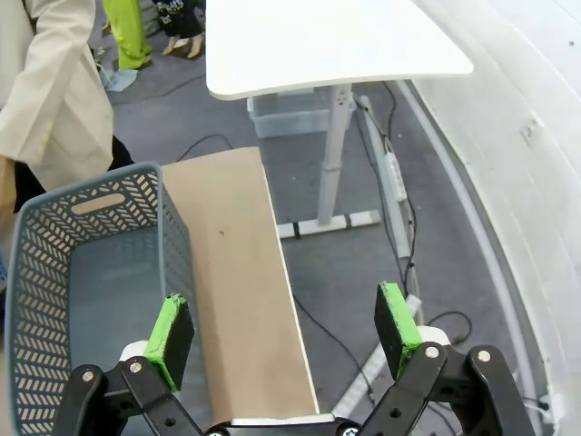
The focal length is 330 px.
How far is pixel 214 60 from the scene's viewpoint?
0.627m

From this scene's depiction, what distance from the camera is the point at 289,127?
64.76 inches

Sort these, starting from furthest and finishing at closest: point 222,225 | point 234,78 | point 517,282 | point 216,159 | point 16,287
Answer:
1. point 517,282
2. point 234,78
3. point 216,159
4. point 222,225
5. point 16,287

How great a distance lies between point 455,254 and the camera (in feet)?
4.449

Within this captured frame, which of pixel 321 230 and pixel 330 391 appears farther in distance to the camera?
pixel 321 230

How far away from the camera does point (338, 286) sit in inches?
51.26

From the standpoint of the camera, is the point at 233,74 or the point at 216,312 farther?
the point at 233,74

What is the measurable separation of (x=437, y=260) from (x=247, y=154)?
112.9 cm

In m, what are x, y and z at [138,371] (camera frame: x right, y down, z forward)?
(-0.046, 0.044, 0.086)

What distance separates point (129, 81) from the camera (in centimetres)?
192.4

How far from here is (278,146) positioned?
166.6 centimetres

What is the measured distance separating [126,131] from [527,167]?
2018 mm

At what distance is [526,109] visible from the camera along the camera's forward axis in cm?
94.3

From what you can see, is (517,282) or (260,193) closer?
(260,193)

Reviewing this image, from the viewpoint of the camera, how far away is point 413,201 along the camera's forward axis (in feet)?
4.846

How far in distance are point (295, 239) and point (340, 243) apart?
0.193 m

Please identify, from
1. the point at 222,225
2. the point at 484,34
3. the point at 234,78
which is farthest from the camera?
the point at 484,34

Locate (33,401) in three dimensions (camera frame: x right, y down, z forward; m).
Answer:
(-0.297, 0.204, 0.256)

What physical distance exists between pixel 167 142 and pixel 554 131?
177.3cm

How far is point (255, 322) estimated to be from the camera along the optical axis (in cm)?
39.1

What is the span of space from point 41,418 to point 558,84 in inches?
56.23

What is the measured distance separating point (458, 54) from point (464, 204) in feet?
3.262

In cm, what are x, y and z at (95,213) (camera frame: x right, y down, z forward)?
(-26.0, -1.5, 39.0)
